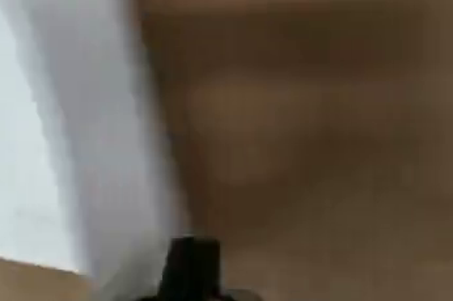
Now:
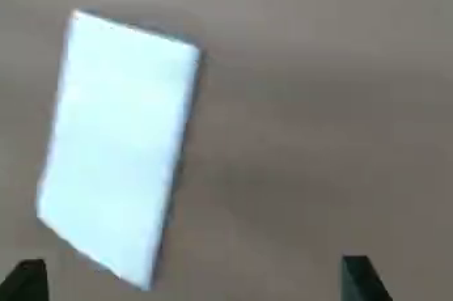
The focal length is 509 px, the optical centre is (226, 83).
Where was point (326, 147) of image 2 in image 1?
out of view
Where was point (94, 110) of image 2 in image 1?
out of view
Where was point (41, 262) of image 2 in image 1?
on the gripper
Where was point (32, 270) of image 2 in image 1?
on the gripper
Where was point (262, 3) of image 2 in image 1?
out of view
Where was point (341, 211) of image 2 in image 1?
out of view
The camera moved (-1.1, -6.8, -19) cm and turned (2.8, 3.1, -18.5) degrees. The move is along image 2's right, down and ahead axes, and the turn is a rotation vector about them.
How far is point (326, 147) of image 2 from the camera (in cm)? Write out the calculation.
Same point in image 1: out of view, so can't triangulate
Depth by eye ~ 36.1 cm
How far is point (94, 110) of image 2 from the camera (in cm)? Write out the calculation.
Same point in image 1: out of view, so can't triangulate
Depth by eye ~ 45.5 cm
